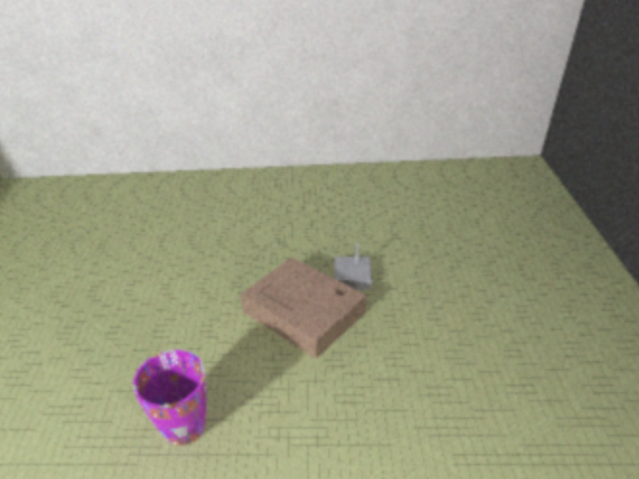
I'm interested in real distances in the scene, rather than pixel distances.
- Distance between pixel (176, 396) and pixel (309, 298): 264 mm
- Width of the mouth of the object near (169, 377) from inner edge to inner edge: 84 mm
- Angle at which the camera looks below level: 37°
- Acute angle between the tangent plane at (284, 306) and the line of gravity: 86°
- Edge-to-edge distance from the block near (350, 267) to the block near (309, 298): 14 mm
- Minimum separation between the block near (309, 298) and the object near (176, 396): 173 mm
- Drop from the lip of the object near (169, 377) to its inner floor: 105 mm
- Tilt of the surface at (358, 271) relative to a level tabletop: 3°
